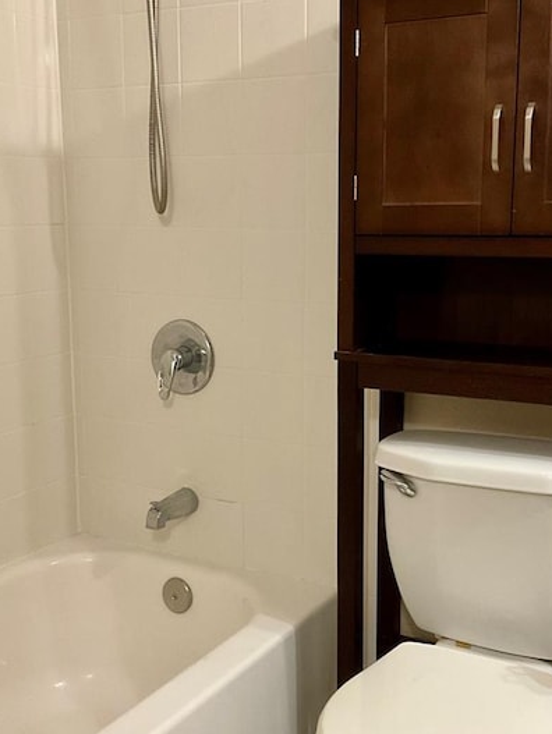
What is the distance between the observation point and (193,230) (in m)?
2.22

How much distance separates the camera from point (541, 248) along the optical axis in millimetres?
1604

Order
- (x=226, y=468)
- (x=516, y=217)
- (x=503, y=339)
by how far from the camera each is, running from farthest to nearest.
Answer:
1. (x=226, y=468)
2. (x=503, y=339)
3. (x=516, y=217)

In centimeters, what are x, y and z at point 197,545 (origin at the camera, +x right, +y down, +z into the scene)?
(-19, 44, 234)

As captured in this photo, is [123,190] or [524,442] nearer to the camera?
[524,442]

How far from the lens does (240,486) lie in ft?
7.43

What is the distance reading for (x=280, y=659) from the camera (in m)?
1.93

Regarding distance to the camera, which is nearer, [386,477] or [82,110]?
[386,477]

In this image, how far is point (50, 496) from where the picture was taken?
243 centimetres

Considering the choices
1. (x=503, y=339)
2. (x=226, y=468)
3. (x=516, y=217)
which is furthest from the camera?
(x=226, y=468)

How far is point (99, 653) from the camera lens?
2303 mm

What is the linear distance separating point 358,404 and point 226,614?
648 mm

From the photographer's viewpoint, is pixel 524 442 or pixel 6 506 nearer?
pixel 524 442

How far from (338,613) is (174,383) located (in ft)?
2.24

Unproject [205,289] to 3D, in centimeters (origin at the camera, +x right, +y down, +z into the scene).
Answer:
(-16, -18, 223)

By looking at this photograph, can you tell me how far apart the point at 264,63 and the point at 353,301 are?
63 cm

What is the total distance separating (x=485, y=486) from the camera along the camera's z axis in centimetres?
172

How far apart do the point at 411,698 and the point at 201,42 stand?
1444 millimetres

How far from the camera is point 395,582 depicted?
2.03 m

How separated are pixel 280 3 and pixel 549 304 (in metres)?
0.85

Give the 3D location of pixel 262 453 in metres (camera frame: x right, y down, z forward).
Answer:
(-0.03, 0.20, 2.22)

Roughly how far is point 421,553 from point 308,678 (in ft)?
1.43

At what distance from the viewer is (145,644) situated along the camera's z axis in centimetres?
227
